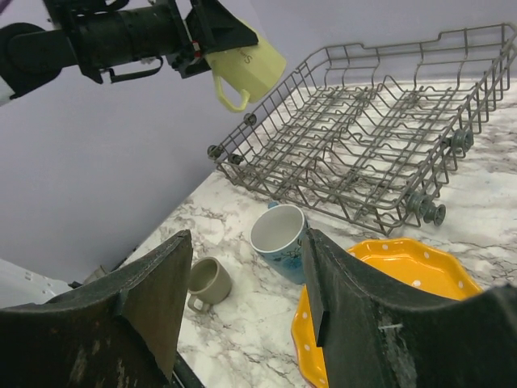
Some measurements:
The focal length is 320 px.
Which is the more distant of the orange dotted plate and the grey-olive mug at (212,291)? -> the grey-olive mug
